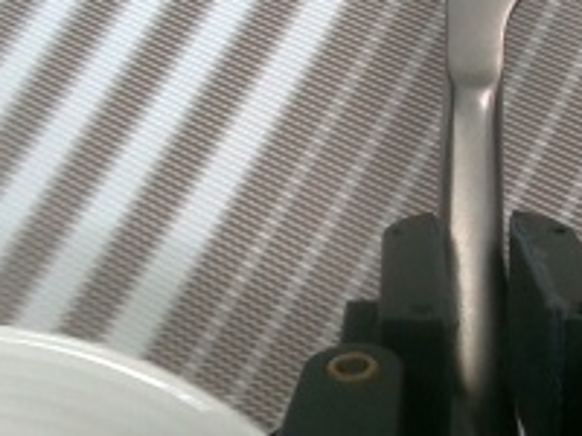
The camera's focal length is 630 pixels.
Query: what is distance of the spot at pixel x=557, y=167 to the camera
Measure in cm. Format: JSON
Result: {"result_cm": 14.7}
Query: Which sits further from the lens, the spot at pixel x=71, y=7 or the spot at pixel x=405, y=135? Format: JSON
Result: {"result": "spot at pixel x=71, y=7"}
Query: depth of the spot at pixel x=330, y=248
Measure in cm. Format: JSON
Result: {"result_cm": 15.4}
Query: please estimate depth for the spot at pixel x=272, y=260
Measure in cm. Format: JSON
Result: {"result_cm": 15.7}
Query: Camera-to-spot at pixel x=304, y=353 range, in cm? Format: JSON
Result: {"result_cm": 15.0}
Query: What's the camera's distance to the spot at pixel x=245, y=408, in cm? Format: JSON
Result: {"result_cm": 15.0}
